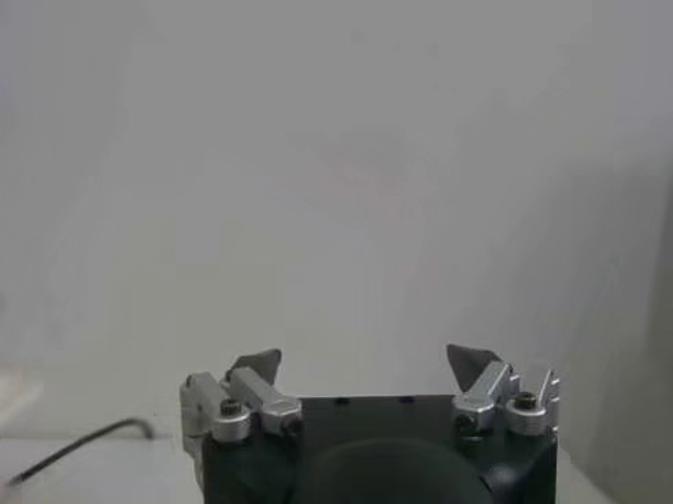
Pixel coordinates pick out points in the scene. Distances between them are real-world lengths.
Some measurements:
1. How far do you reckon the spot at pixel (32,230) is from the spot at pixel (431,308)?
473 millimeters.
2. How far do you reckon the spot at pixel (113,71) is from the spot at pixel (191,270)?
233 millimeters.
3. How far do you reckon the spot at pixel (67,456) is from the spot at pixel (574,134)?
699 millimeters.
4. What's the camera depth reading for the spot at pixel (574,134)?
539 millimeters.
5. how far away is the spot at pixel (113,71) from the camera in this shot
502 millimeters.
